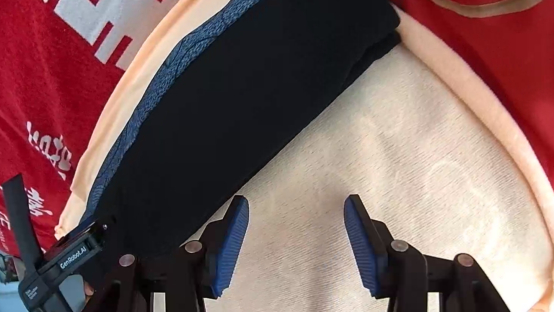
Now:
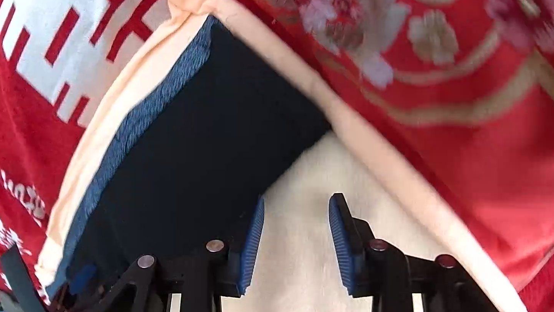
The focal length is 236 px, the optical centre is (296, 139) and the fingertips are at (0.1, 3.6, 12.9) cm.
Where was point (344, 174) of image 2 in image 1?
[411, 87]
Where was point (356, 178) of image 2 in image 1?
[422, 90]
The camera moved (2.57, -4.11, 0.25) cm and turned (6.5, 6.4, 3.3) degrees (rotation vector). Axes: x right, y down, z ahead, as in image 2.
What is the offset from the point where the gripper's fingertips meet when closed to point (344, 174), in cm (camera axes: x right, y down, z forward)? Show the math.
Same point in image 1: (411, 87)
Lens distortion: too large to triangulate
Depth by eye ≈ 13.3 cm
Right of the camera = (x − centre x) × depth / focal length = (344 − 296) × 13.3 / 236 = 2.7 cm
Down from the camera = (y − centre y) × depth / focal length = (174 − 139) × 13.3 / 236 = 2.0 cm
From the fingertips = (right, down, depth) − fingertips = (2.7, 2.0, 13.3) − (0.1, 3.6, 12.9) = (2.6, -1.6, 0.4) cm
If I closed now, would that point be between the fingertips? maybe
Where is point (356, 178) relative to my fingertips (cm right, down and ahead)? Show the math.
Same point in image 1: (422, 90)
Lens distortion: too large to triangulate
Depth by eye ≈ 13.0 cm
Right of the camera = (x − centre x) × depth / focal length = (356 − 296) × 13.0 / 236 = 3.3 cm
Down from the camera = (y − centre y) × depth / focal length = (178 − 139) × 13.0 / 236 = 2.1 cm
From the fingertips = (right, down, depth) − fingertips = (3.3, 2.1, 13.0) − (0.1, 3.6, 12.9) = (3.2, -1.5, 0.1) cm
If I closed now, would that point be between the fingertips? maybe
